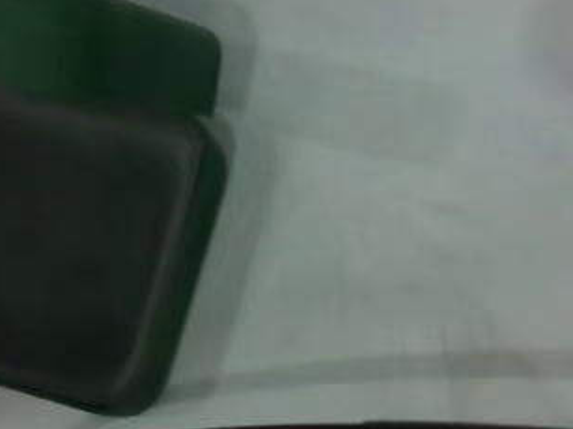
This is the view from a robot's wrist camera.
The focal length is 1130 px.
I'm trying to tell which is farther from the camera, point (97, 10) or point (307, 297).
Point (307, 297)
camera to point (157, 260) distance pls
Approx. 0.231 metres
how far away is point (51, 327) from the camera in this shot
Approx. 0.232 metres
If you stretched a string from point (424, 375) straight to point (97, 10), how long would it be?
Approx. 0.098 metres
Estimate the camera's range to point (208, 415).
Approx. 0.234 metres
How much distance separates the camera from point (424, 375)?
Approx. 0.226 metres
